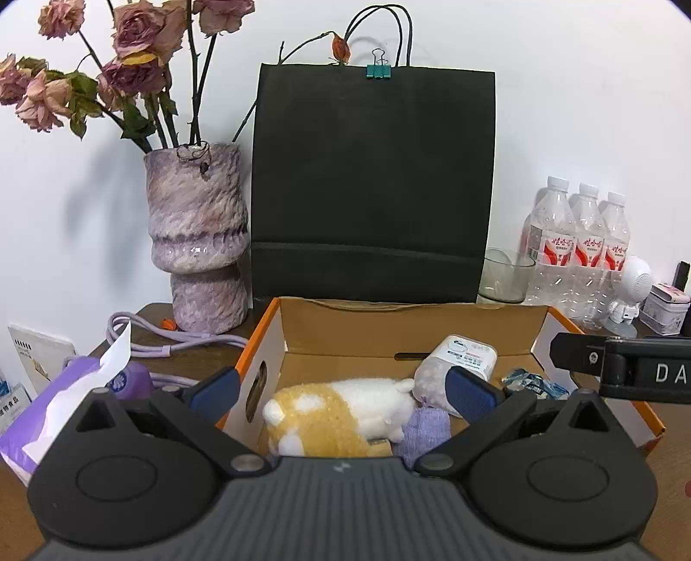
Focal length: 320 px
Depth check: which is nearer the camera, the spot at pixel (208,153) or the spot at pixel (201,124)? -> spot at pixel (208,153)
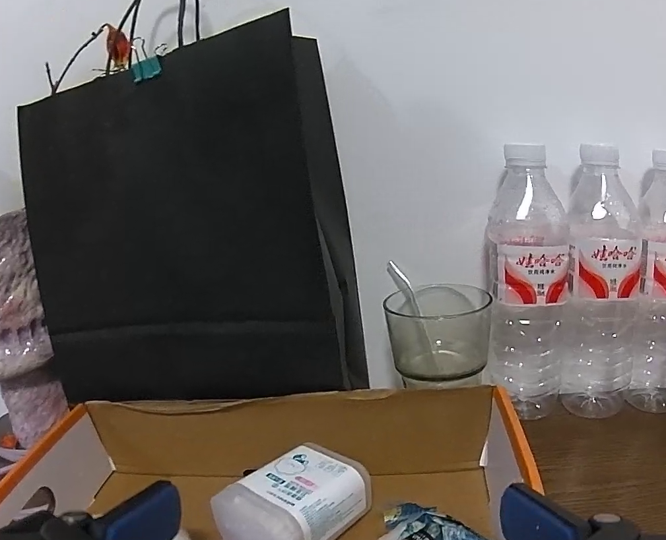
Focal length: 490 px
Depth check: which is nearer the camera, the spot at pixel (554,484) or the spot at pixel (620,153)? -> spot at pixel (554,484)
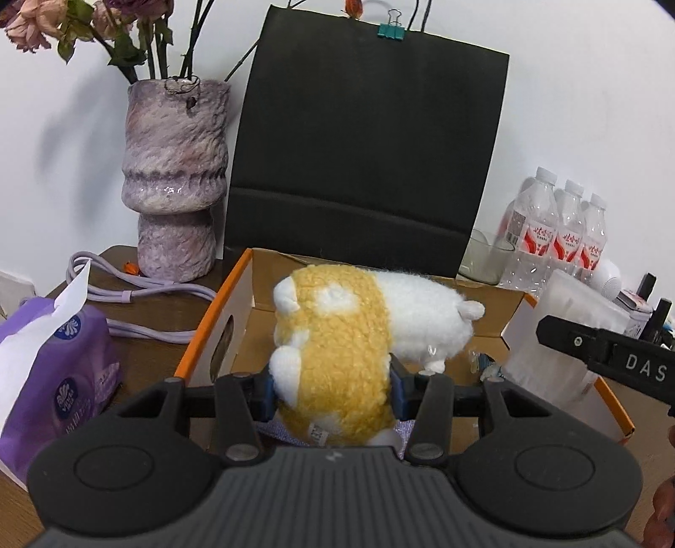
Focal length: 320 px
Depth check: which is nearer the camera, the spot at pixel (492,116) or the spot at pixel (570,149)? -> spot at pixel (492,116)
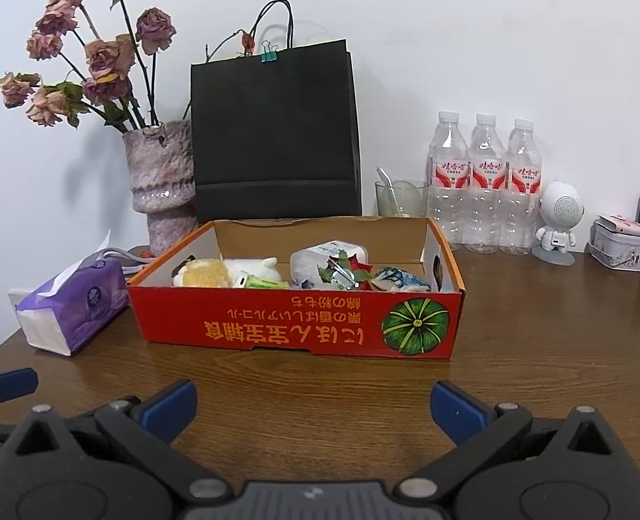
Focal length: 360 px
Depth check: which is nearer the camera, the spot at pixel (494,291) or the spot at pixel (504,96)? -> spot at pixel (494,291)
